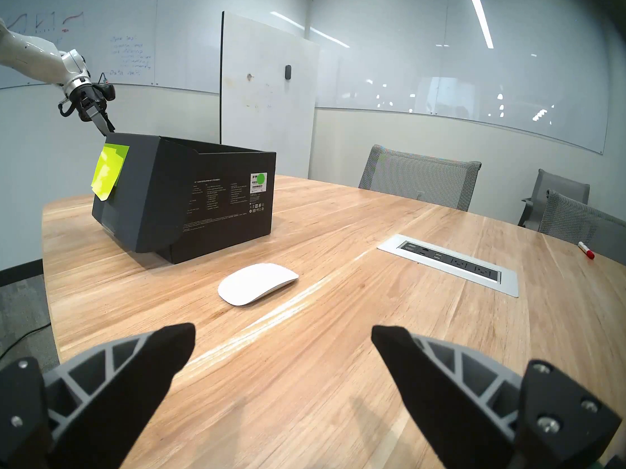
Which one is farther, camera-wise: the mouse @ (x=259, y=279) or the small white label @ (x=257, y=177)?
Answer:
small white label
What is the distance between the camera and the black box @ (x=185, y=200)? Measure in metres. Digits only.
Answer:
0.373
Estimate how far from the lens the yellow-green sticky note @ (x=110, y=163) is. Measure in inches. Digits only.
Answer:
16.4
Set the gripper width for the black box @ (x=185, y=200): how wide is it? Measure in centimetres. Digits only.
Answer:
27.0
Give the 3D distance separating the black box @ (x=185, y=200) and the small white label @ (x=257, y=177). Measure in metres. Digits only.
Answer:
0.143
